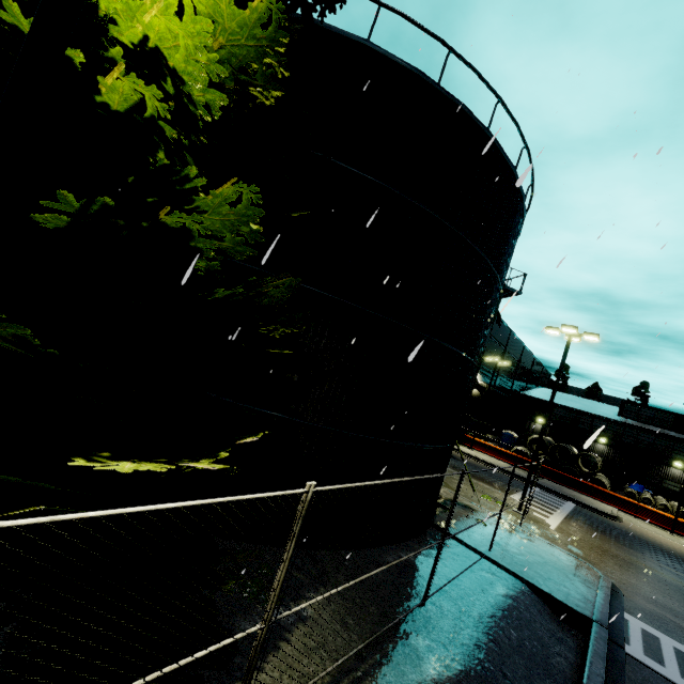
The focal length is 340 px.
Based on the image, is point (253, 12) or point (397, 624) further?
point (397, 624)

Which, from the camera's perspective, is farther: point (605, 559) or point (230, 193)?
point (605, 559)

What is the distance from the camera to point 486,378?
4109 centimetres

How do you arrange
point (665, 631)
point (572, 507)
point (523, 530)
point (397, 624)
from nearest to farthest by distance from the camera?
1. point (397, 624)
2. point (665, 631)
3. point (523, 530)
4. point (572, 507)

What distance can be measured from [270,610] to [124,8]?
20.7ft

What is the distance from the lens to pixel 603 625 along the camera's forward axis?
905cm

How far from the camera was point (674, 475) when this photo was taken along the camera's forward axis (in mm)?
32875

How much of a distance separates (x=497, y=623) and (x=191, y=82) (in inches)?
446

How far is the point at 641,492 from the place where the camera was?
1203 inches

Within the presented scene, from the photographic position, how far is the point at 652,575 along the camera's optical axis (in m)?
15.3

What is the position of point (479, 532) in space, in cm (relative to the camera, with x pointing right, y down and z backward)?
(515, 715, -1281)

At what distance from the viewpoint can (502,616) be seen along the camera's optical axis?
8281 mm

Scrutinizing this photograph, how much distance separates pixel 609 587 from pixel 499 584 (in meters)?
5.22

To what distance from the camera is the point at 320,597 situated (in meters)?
4.64

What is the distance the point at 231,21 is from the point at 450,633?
10.8 metres

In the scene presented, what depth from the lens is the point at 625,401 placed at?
38.7 metres

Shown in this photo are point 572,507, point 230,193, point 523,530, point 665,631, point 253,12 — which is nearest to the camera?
point 230,193

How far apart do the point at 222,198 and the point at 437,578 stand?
33.3 ft

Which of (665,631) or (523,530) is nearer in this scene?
(665,631)

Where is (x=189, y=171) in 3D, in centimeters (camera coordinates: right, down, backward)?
(-140, -157, -315)

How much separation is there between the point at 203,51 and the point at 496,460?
38510 mm

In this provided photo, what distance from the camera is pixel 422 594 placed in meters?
8.08

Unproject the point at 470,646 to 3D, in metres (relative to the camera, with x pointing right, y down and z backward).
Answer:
(2.60, 6.14, -6.90)
